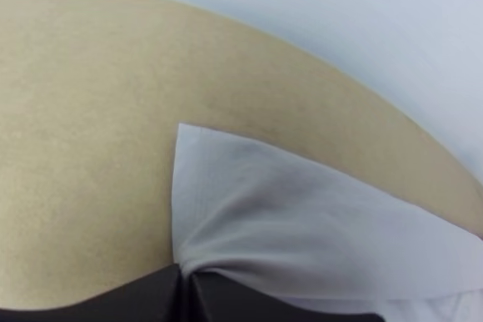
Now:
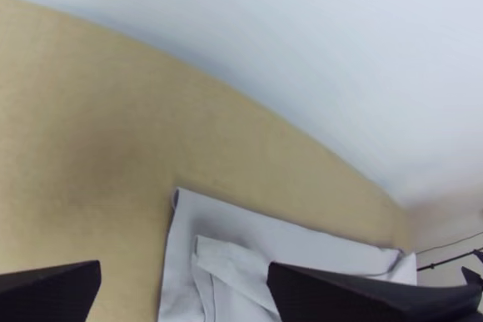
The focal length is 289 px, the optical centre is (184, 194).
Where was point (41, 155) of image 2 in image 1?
[17, 89]
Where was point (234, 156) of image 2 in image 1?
[278, 99]
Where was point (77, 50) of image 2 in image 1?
[80, 5]
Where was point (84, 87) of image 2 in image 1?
[81, 31]
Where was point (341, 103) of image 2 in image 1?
[409, 52]
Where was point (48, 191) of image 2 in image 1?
[15, 121]
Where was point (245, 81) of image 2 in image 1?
[290, 32]
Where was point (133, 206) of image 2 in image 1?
[119, 139]
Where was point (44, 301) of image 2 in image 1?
on the gripper
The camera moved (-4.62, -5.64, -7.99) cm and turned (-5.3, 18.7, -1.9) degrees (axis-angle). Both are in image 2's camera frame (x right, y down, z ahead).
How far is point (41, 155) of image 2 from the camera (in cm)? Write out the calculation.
Match in image 1: (17, 89)
Lens distortion: too large to triangulate
Depth ≈ 18.5 cm
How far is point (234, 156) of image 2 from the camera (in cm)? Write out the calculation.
Match in image 1: (278, 99)
Lens distortion: too large to triangulate
Depth ≈ 30.4 cm
